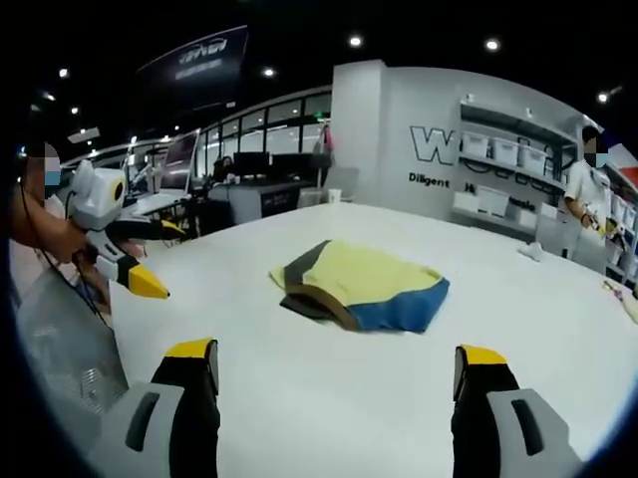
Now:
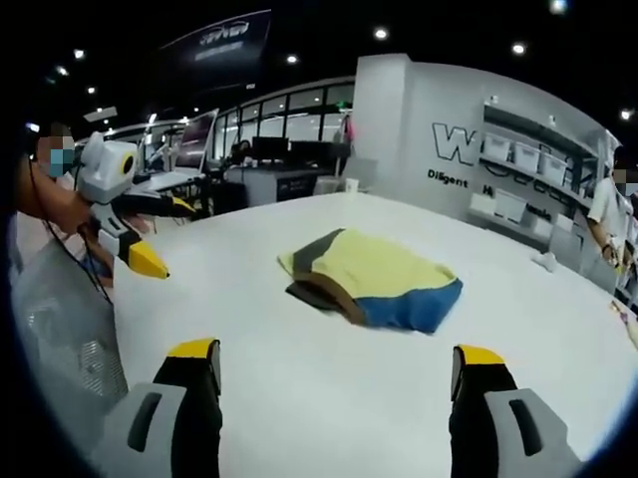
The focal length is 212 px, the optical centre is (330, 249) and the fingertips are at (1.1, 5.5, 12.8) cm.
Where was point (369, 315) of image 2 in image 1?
[361, 321]
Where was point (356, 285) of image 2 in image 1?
[346, 293]
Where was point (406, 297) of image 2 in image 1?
[394, 300]
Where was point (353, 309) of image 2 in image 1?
[345, 316]
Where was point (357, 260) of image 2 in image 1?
[345, 270]
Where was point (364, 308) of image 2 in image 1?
[356, 314]
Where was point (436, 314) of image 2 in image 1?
[425, 313]
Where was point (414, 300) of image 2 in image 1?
[403, 302]
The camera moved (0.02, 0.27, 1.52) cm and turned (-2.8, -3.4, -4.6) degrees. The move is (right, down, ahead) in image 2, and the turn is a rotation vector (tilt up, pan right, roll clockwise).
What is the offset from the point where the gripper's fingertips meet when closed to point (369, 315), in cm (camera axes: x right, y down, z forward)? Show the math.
Match in image 1: (361, 321)
Lens distortion: small
With the camera's turn undone = (361, 321) rotated by (2.8, 3.4, 4.6) degrees = (368, 313)
Shift in y = 313 - 315 = -2 px, too small to triangulate
Estimated depth ≈ 27.4 cm
Right of the camera ≈ 5.3 cm
Down from the camera ≈ 9.0 cm
From the fingertips = (right, down, depth) - fingertips = (5.3, 9.0, 27.4) - (1.1, 5.5, 12.8) = (4.2, 3.5, 14.6) cm
Is that point where the fingertips would close? no
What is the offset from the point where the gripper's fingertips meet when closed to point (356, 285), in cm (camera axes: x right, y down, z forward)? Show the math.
Match in image 1: (346, 293)
Lens distortion: small
With the camera's turn undone = (346, 293) rotated by (2.8, 3.4, 4.6) degrees = (355, 284)
Shift in x = 355 - 356 = -1 px, too small to triangulate
Estimated depth ≈ 30.9 cm
Right of the camera ≈ 3.9 cm
Down from the camera ≈ 5.4 cm
From the fingertips = (right, down, depth) - fingertips = (3.9, 5.4, 30.9) - (1.1, 5.5, 12.8) = (2.8, -0.1, 18.1) cm
Is that point where the fingertips would close? no
